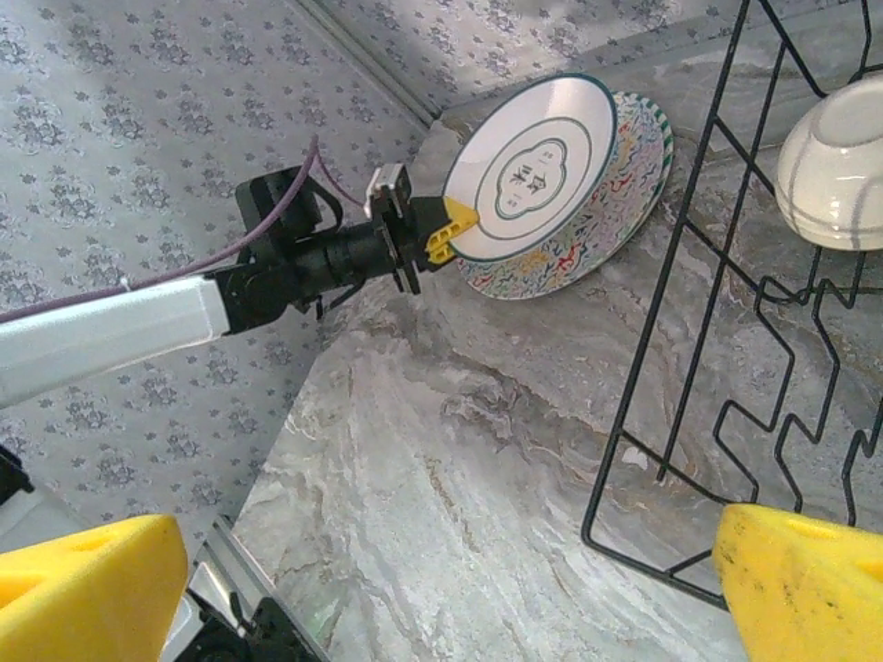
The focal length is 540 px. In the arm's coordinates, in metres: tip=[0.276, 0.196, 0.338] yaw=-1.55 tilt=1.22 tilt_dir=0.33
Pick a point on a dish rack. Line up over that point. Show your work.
Dish rack: pixel (782, 430)
Going straight down, the gripper lands: below the image
Offset right in the image ≈ 0.024 m
Offset up in the image ≈ 0.133 m
Image right, in the arm's axes = (cos(yaw), sin(yaw)) = (cos(-1.55), sin(-1.55)) = (0.021, -1.000)
Image up, in the arm's axes = (-sin(yaw), cos(yaw)) = (1.000, 0.021)
Move = offset right × image right + offset up × image up = 0.024 × (0.021, -1.000) + 0.133 × (1.000, 0.021) = (0.134, -0.021) m
New position = tip + move = (0.276, 0.196) + (0.134, -0.021) = (0.410, 0.175) m
Distance to move = √(0.134² + (-0.021)²) = 0.136 m
Already lined up (within 0.02 m)? 0.136 ≥ 0.02, so no
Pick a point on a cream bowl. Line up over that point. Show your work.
Cream bowl: pixel (829, 175)
Going straight down, the gripper lands: below the image
Offset right in the image ≈ 0.112 m
Offset up in the image ≈ 0.242 m
Image right, in the arm's axes = (cos(yaw), sin(yaw)) = (cos(-1.55), sin(-1.55)) = (0.021, -1.000)
Image up, in the arm's axes = (-sin(yaw), cos(yaw)) = (1.000, 0.021)
Move = offset right × image right + offset up × image up = 0.112 × (0.021, -1.000) + 0.242 × (1.000, 0.021) = (0.244, -0.107) m
New position = tip + move = (0.276, 0.196) + (0.244, -0.107) = (0.520, 0.089) m
Distance to move = √(0.244² + (-0.107)²) = 0.266 m
Already lined up (within 0.02 m)? 0.266 ≥ 0.02, so no
